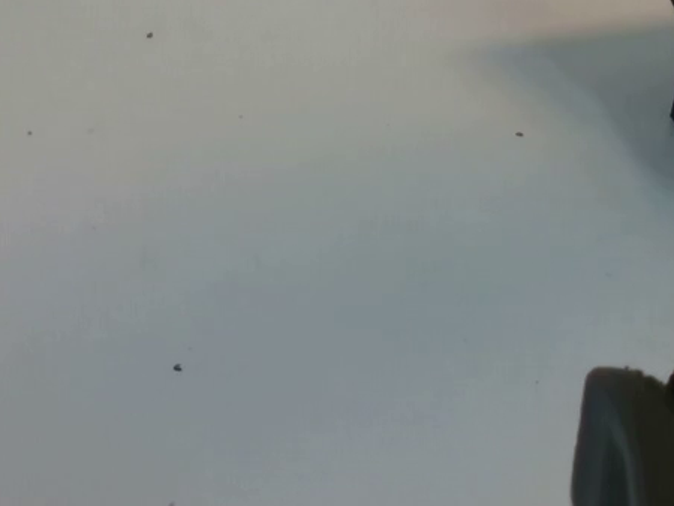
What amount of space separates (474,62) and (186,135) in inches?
5.26

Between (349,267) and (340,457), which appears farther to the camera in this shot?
(349,267)

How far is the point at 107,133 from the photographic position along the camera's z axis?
39.6cm

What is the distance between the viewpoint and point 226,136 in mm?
386

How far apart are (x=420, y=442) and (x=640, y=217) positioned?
124 mm

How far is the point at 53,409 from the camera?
0.287 m

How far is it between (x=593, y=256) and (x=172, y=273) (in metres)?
0.148

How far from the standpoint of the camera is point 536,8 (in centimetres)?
44.0

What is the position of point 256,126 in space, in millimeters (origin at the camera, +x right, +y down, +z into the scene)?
(-35, -55, 390)

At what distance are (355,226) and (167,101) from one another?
4.99 inches

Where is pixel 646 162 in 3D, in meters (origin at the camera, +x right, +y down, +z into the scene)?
(0.117, -0.034, 0.349)

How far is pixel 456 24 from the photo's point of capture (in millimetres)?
436

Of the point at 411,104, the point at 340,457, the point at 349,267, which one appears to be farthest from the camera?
the point at 411,104

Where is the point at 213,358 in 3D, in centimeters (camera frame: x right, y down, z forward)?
(-4.1, 3.5, 29.6)

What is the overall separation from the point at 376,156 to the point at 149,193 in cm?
9.3

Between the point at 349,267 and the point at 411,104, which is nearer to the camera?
the point at 349,267

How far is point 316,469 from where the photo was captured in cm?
26.3

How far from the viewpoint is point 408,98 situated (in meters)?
0.395

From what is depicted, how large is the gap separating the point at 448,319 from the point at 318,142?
113mm

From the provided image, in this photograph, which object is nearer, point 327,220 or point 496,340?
point 496,340

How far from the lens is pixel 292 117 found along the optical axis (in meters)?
0.393

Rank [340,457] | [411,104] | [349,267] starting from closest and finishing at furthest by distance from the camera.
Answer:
[340,457] < [349,267] < [411,104]

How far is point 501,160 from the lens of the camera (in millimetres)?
358
